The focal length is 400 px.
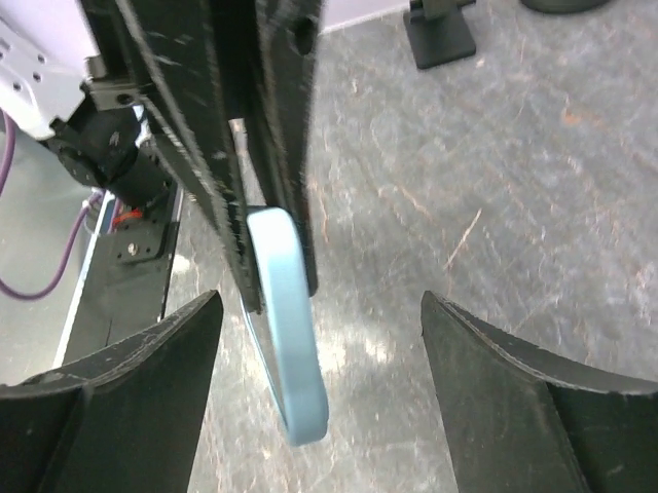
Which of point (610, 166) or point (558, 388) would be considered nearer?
point (558, 388)

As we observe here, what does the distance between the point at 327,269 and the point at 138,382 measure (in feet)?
1.023

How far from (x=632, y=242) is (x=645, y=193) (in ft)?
0.164

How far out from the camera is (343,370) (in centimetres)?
34.2

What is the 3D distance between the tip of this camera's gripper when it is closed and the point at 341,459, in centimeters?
21.6

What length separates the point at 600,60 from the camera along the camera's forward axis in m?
0.414

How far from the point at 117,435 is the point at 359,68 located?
52.3 centimetres

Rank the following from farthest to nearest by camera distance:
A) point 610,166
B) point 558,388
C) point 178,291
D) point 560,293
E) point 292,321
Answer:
point 178,291, point 610,166, point 560,293, point 292,321, point 558,388

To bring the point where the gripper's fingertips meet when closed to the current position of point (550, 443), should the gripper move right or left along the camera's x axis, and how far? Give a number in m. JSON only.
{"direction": "right", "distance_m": 0.039}

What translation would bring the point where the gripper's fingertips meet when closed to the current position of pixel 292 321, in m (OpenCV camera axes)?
(-0.007, -0.001, -0.040)

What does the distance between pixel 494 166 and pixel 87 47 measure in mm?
680

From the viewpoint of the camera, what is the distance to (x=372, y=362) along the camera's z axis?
1.109 feet

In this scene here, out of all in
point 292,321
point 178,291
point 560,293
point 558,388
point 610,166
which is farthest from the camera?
point 178,291

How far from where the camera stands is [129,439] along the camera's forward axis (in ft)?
0.261

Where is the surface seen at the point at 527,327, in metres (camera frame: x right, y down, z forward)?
(0.159, 0.063, 0.316)

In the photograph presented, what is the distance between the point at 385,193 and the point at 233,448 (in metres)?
0.275

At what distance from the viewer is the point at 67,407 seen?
6.1 cm

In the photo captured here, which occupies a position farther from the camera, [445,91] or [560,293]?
[445,91]

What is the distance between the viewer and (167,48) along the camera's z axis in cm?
9.2

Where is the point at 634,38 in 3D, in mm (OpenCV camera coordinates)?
(320, -217, 415)

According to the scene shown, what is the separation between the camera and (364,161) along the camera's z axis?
0.442 metres

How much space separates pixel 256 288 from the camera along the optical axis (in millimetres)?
129

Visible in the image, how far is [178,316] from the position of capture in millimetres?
118

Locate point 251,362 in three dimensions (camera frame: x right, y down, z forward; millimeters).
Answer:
(-70, 106, 370)

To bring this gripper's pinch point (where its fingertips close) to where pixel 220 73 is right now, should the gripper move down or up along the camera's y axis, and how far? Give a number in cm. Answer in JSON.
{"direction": "up", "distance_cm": 6.7}

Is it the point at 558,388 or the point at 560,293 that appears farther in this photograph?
the point at 560,293

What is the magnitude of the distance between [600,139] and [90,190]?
617mm
